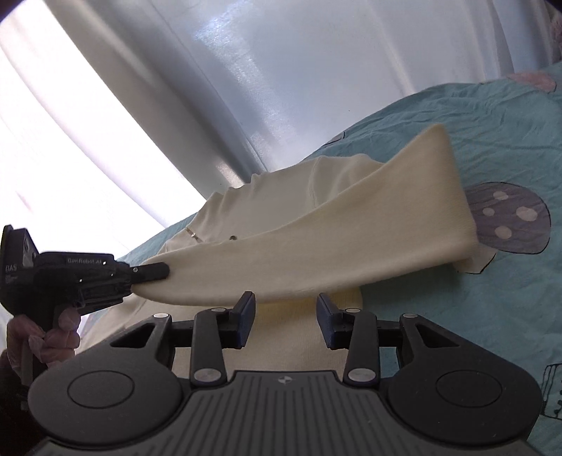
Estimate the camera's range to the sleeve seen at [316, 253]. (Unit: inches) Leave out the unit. 7.2
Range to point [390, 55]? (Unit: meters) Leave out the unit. 0.355
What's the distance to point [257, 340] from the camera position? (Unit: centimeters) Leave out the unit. 20.7
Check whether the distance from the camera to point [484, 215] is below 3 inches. No.
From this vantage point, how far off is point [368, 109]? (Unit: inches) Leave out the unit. 17.3
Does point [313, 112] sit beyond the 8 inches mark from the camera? Yes.
